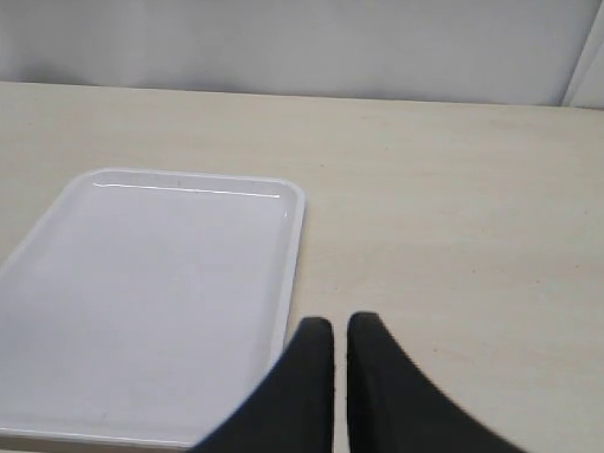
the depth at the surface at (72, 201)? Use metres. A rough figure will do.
0.51 m

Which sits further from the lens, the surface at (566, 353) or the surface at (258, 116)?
the surface at (258, 116)

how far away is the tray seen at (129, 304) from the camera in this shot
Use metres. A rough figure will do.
0.41 m

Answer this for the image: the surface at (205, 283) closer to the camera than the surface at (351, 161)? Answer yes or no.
yes

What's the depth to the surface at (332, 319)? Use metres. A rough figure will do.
0.41 m

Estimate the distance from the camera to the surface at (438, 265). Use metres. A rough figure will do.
0.46 m

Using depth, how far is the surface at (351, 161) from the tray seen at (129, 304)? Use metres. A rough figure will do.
0.27 m

